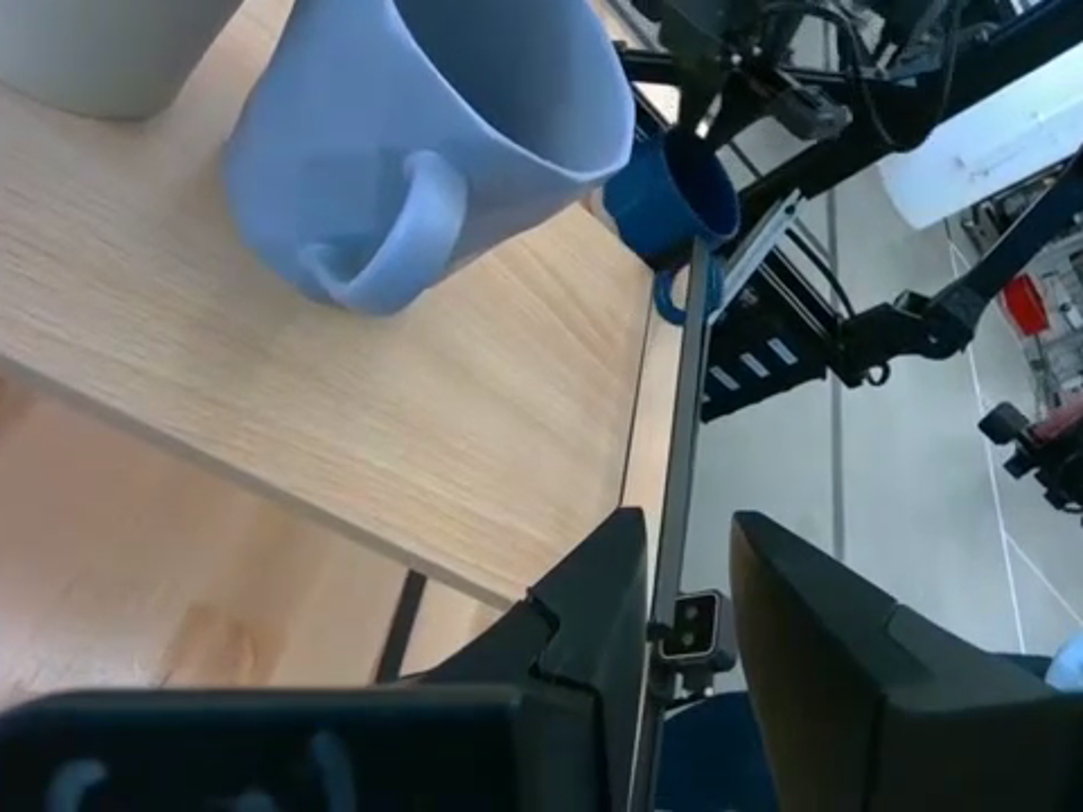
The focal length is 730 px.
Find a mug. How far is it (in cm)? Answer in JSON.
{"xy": [434, 122], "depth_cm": 16.2}
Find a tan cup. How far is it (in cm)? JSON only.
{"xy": [100, 57], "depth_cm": 18.1}
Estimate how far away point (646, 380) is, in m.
0.354
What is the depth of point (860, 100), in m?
0.627
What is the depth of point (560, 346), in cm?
31.4
